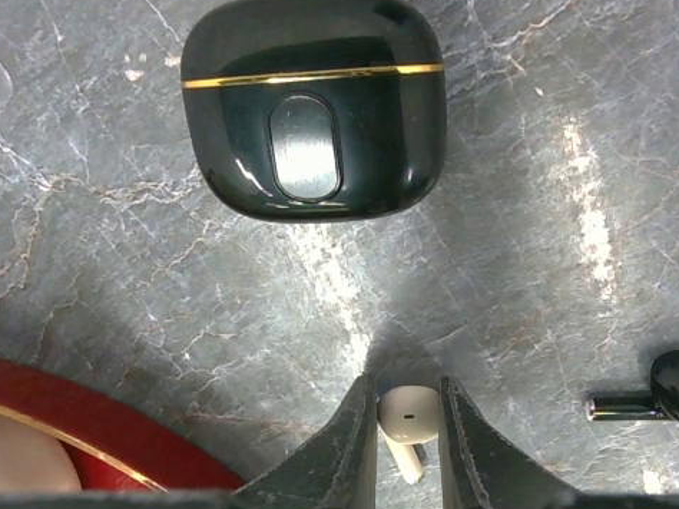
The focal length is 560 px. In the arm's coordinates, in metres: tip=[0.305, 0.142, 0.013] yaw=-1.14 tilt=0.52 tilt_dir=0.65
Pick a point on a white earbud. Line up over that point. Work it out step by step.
White earbud: pixel (407, 419)
Going straight down, the gripper lands at: (411, 390)
Gap right in the image ≈ 0.000 m
Gap up in the image ≈ -0.004 m
Image right, in the arm's axes = (cos(yaw), sin(yaw)) = (cos(-1.14), sin(-1.14)) = (0.418, -0.909)
Image up, in the arm's axes = (-sin(yaw), cos(yaw)) = (0.909, 0.418)
Move = gap right · image right + gap up · image up = 0.000 · (0.418, -0.909) + (-0.004) · (0.909, 0.418) = (-0.004, -0.002) m
Goal = tip + move = (0.305, 0.142) + (-0.004, -0.002) = (0.301, 0.140) m
Distance to move = √((-0.004)² + (-0.002)²) = 0.004 m
Lined up already (within 0.02 m)? 0.004 < 0.02, so yes
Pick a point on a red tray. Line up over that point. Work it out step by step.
Red tray: pixel (90, 433)
Going straight down, the gripper lands at: (411, 390)
Gap right in the image ≈ -0.080 m
Gap up in the image ≈ -0.006 m
Image right, in the arm's axes = (cos(yaw), sin(yaw)) = (cos(-1.14), sin(-1.14)) = (0.418, -0.909)
Image up, in the arm's axes = (-sin(yaw), cos(yaw)) = (0.909, 0.418)
Move = gap right · image right + gap up · image up = -0.080 · (0.418, -0.909) + (-0.006) · (0.909, 0.418) = (-0.039, 0.070) m
Goal = tip + move = (0.305, 0.142) + (-0.039, 0.070) = (0.266, 0.212) m
Distance to move = √((-0.039)² + 0.070²) = 0.080 m
Lined up already (within 0.02 m)? 0.080 ≥ 0.02, so no
